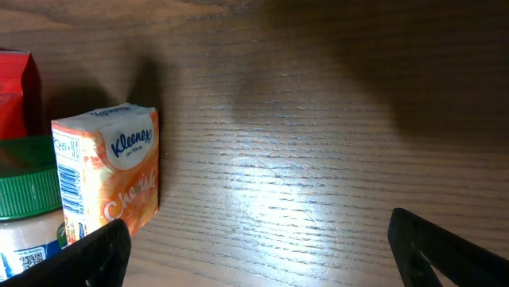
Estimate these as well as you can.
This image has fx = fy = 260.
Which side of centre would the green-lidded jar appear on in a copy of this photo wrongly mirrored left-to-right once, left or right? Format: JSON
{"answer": "right"}
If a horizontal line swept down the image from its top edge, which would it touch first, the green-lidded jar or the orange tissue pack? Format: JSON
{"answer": "the orange tissue pack"}
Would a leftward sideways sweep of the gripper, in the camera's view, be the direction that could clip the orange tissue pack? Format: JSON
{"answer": "yes"}
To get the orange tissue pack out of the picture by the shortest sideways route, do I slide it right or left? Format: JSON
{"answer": "left"}
